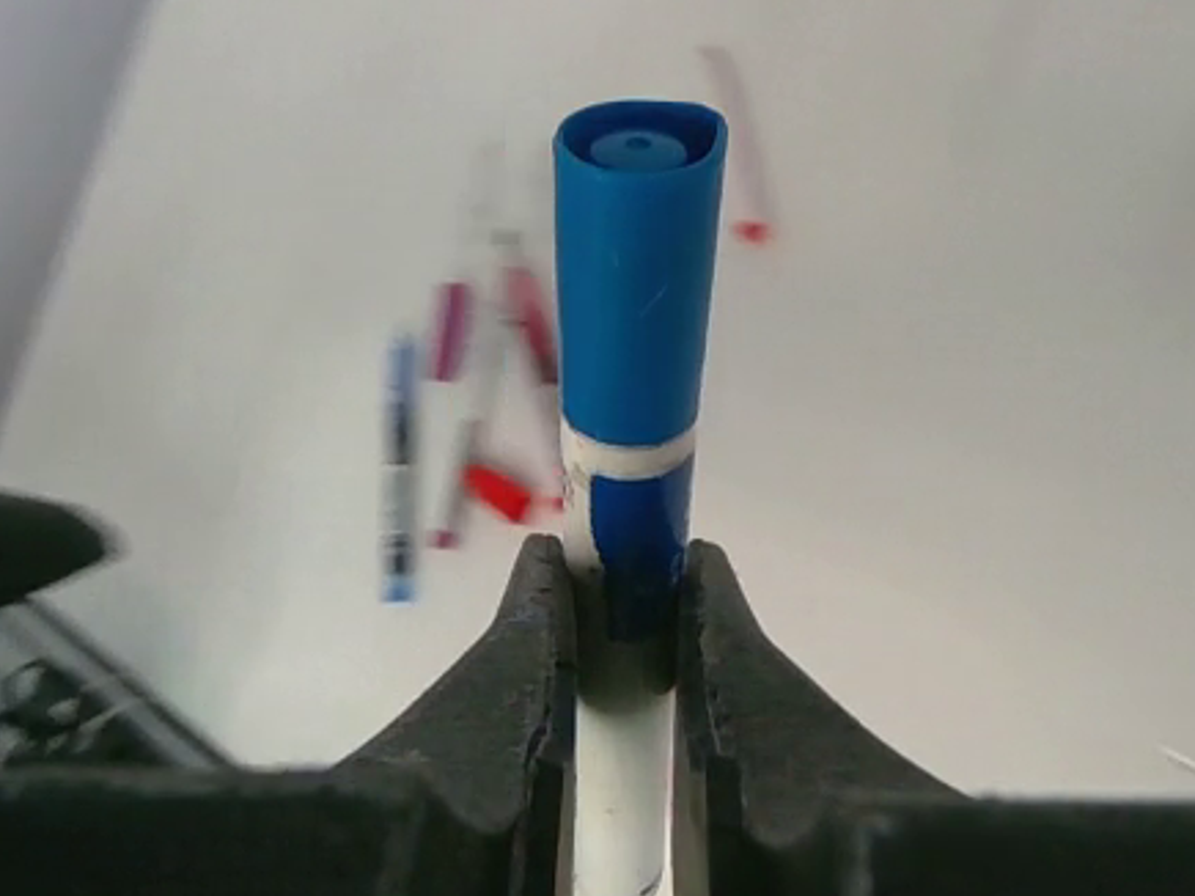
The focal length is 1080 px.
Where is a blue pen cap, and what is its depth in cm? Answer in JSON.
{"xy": [635, 163], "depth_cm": 9.6}
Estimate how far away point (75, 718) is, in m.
0.537
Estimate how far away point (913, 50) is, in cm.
37.4
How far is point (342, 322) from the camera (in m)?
0.501
